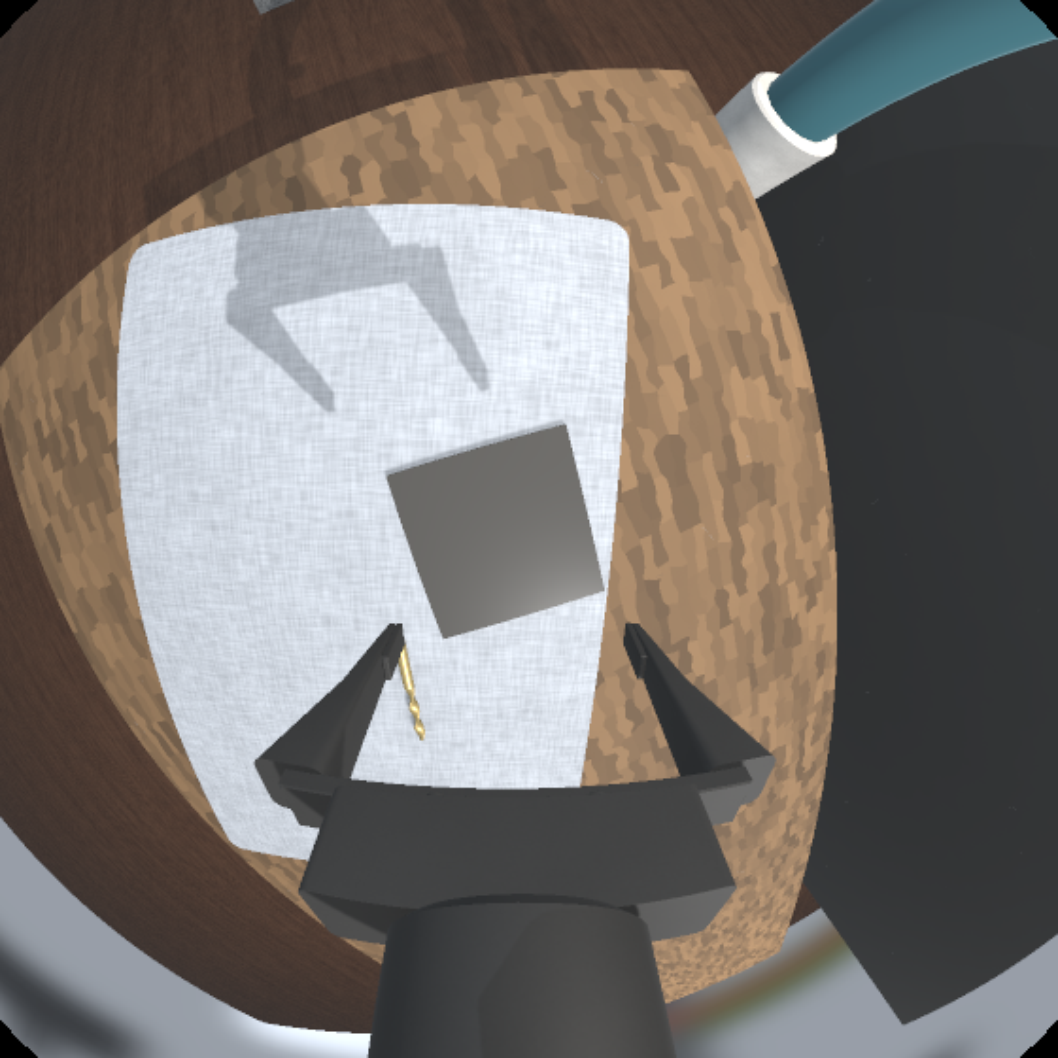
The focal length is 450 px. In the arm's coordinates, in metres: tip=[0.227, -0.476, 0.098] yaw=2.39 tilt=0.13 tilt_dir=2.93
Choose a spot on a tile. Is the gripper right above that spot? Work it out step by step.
Tile: pixel (499, 531)
Spot straight below the gripper: (493, 551)
Offset right in the picture ≈ 0.003 m
Offset up in the picture ≈ 0.013 m
Picture right, in the arm's axes = (cos(yaw), sin(yaw)) = (cos(2.39), sin(2.39)) = (-0.731, 0.683)
Picture up, in the arm's axes = (-sin(yaw), cos(yaw)) = (-0.683, -0.731)
Move = offset right × picture right + offset up × picture up = 0.003 × (-0.731, 0.683) + 0.013 × (-0.683, -0.731) = (-0.011, -0.007) m
New position = tip + move = (0.227, -0.476) + (-0.011, -0.007) = (0.216, -0.483) m
Distance to move = √((-0.011)² + (-0.007)²) = 0.013 m
Lined up (within 0.02 m)? 0.013 < 0.02, so yes
